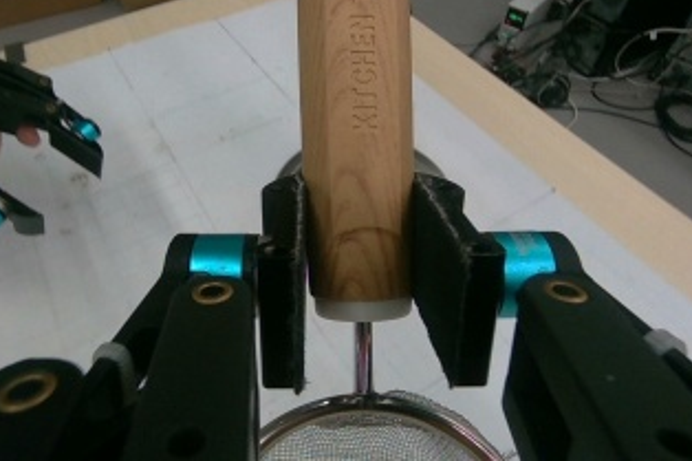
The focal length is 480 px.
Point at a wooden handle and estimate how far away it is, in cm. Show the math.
Position in the image: (355, 69)
Endpoints: (303, 127), (411, 124)
Size in the image = sqrt((411 - 303)^2 + (127 - 124)^2) = 108 px
Physical size: about 2.3 cm
Depth = focal length * physical size / size in the image = 480 * 2.3 / 108 = 10.2 cm
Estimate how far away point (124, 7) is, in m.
1.820
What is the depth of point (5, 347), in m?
0.316
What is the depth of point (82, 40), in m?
0.576
